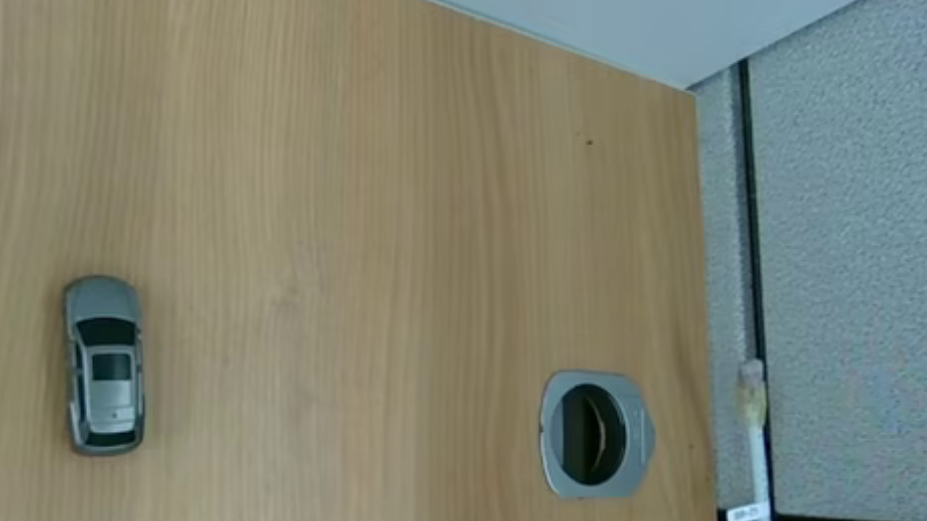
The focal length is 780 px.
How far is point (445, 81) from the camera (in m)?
0.410
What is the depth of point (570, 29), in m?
0.442
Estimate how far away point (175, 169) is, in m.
0.330
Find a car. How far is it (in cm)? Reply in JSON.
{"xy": [99, 304], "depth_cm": 29.2}
